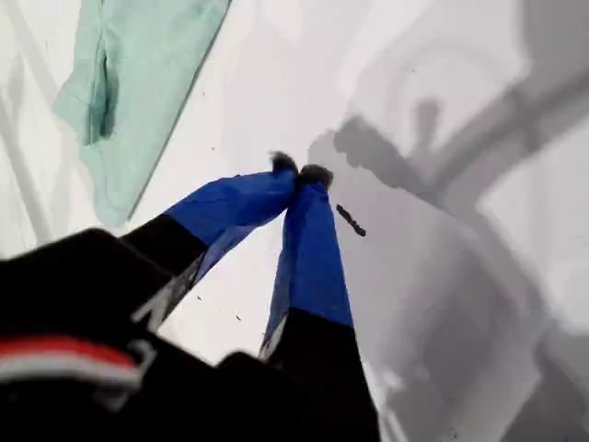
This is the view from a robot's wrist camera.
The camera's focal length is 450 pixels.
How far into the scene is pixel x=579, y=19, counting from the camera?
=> 107 millimetres
